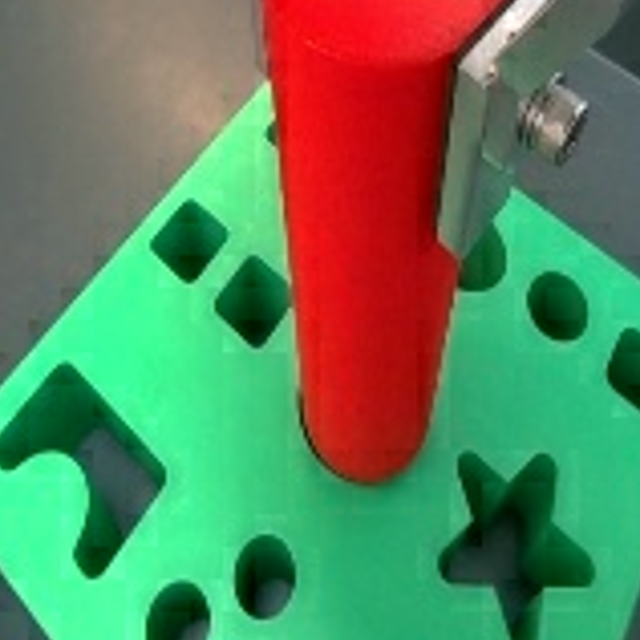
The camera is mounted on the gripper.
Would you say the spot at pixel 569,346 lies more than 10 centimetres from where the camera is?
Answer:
yes
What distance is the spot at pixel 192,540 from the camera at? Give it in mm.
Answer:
235 millimetres from the camera.
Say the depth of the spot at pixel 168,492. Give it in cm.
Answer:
About 24.2 centimetres from the camera.
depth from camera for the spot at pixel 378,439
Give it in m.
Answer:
It's roughly 0.206 metres from the lens.
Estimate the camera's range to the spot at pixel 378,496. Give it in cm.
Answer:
Around 24.0 centimetres.
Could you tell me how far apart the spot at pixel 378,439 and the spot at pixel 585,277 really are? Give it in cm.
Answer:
Estimated: 12.9 centimetres.
